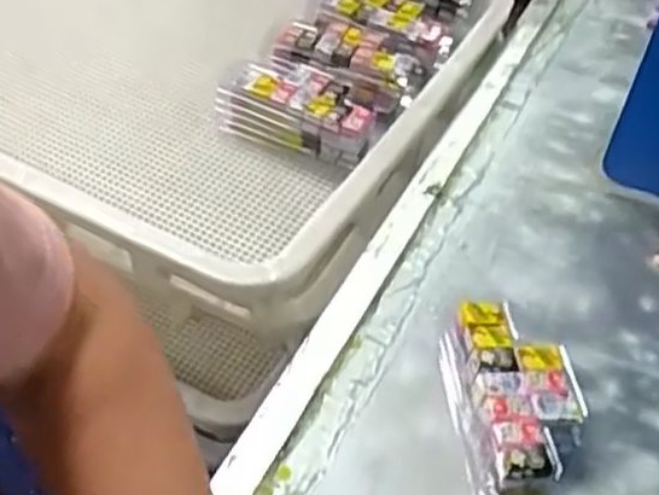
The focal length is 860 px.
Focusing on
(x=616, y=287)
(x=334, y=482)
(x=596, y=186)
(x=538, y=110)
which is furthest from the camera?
(x=538, y=110)

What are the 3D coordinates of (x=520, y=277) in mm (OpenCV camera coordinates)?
(137, 21, 631)

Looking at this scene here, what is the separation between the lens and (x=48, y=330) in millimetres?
327

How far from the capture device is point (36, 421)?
362 mm

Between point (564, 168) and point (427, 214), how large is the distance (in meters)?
0.13

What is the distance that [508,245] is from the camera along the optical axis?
653mm

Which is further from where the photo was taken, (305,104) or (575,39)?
(575,39)

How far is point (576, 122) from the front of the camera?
0.77 m

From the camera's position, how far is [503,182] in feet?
2.32

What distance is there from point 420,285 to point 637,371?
153 millimetres

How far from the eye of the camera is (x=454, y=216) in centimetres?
67.7

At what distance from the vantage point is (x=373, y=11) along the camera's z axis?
827 mm

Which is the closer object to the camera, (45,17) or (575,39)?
(575,39)

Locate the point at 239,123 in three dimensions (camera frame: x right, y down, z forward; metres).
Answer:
(-0.077, -0.106, 0.733)

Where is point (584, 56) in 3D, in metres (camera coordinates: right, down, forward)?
(0.246, -0.185, 0.850)

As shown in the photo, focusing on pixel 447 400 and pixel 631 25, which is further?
pixel 631 25

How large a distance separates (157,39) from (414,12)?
30.4 centimetres

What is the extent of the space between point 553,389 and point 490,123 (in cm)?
31.2

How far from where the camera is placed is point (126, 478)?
0.35m

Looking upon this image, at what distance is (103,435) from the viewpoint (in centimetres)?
34.8

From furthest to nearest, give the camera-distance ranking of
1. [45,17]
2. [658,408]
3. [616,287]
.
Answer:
[45,17]
[616,287]
[658,408]

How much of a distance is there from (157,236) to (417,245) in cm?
19.4

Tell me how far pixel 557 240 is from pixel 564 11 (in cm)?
34.9
